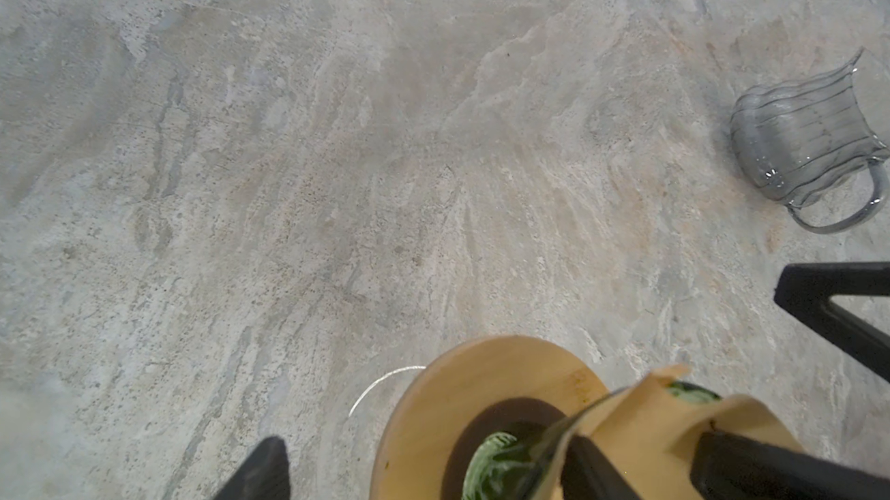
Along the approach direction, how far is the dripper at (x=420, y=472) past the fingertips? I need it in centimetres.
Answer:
3 centimetres
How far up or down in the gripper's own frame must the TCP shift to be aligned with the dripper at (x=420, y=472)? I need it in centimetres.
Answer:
down by 5 centimetres
